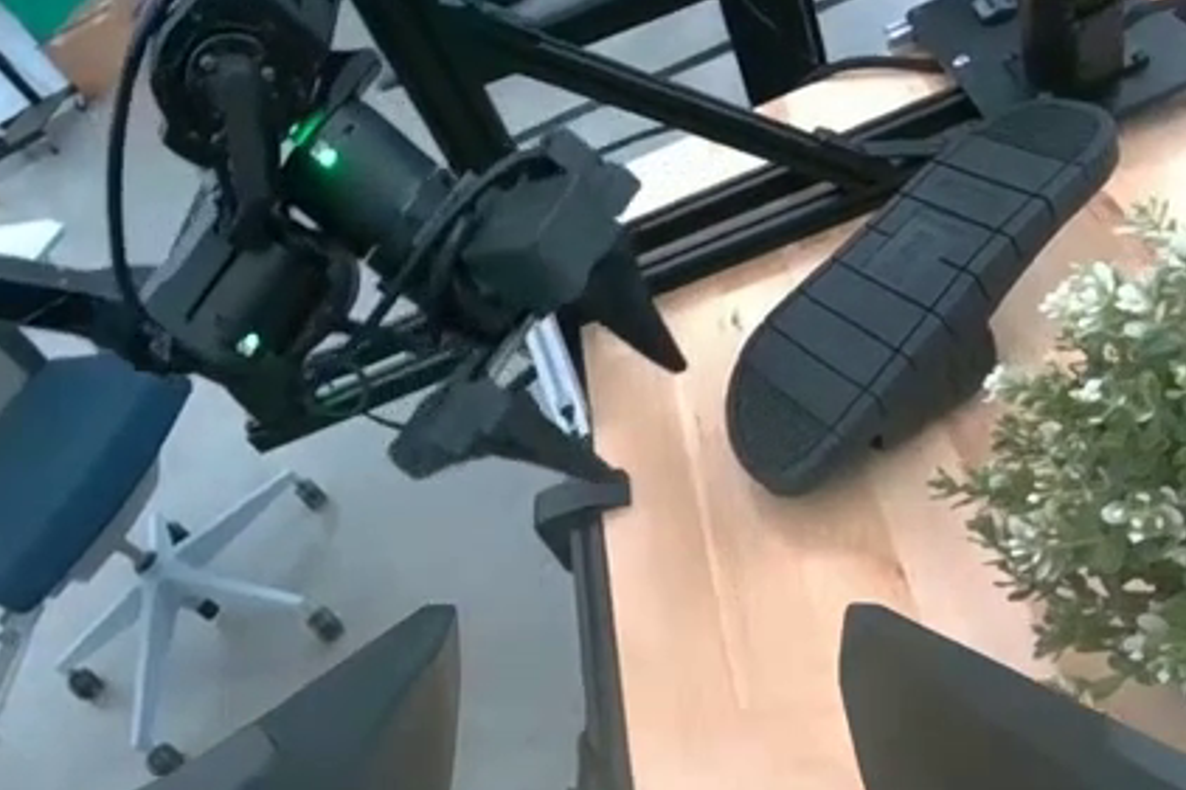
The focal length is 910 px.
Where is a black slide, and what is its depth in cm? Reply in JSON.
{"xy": [869, 355], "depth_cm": 44.3}
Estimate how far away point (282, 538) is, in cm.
208.3
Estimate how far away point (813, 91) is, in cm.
72.6
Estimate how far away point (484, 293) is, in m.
0.405
